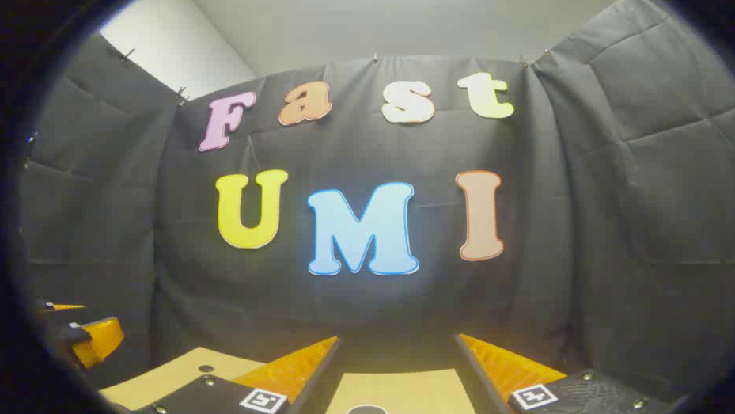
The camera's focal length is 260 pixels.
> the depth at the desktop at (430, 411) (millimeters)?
Around 408 mm.
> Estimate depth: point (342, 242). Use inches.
Around 30.1 in.
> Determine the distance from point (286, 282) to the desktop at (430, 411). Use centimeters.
Around 59.2 cm.
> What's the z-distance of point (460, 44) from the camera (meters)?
Around 1.429 m.
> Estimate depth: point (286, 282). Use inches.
Around 30.0 in.
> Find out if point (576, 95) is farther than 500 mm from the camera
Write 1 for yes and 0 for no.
1
